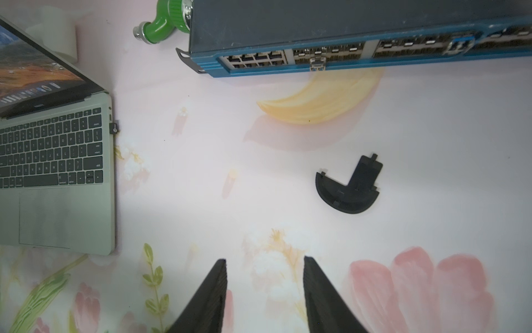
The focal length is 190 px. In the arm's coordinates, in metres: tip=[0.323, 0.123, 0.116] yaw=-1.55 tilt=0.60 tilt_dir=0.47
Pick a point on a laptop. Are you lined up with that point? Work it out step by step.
Laptop: pixel (56, 115)
Spot straight below the gripper: (292, 222)
Offset right in the picture ≈ -0.370 m
Offset up in the picture ≈ 0.132 m
Picture right, in the arm's axes = (cos(yaw), sin(yaw)) = (cos(-1.55), sin(-1.55)) = (0.021, -1.000)
Picture up, in the arm's axes = (-sin(yaw), cos(yaw)) = (1.000, 0.021)
Move = offset right × picture right + offset up × picture up = -0.370 × (0.021, -1.000) + 0.132 × (1.000, 0.021) = (0.124, 0.373) m
New position = tip + move = (0.323, 0.123) + (0.124, 0.373) = (0.447, 0.496) m
Length of the move = √(0.124² + 0.373²) = 0.393 m
Lined up (within 0.02 m)? 0.393 ≥ 0.02, so no
